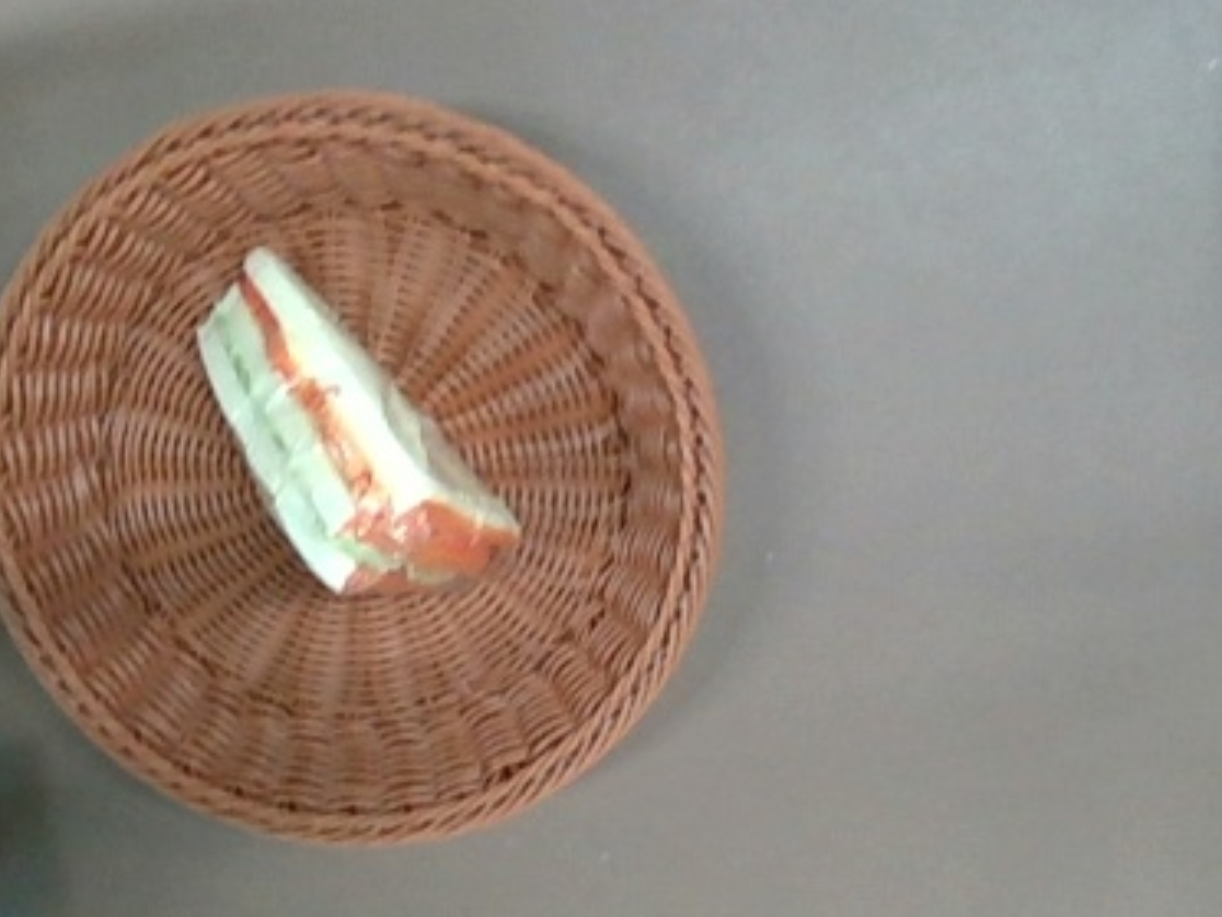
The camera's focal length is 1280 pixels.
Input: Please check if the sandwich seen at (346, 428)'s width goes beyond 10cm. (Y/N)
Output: N
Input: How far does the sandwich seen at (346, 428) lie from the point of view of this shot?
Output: 44cm
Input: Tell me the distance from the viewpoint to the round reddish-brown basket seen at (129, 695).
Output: 52cm
